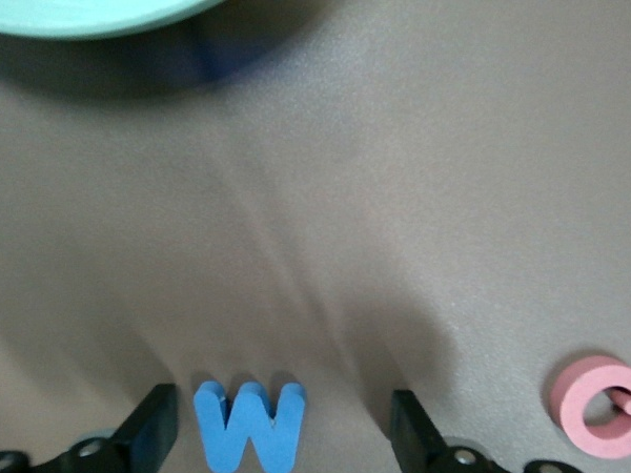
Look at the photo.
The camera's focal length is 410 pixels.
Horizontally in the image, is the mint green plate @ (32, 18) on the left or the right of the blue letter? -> left
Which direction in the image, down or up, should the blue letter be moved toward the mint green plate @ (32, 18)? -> up
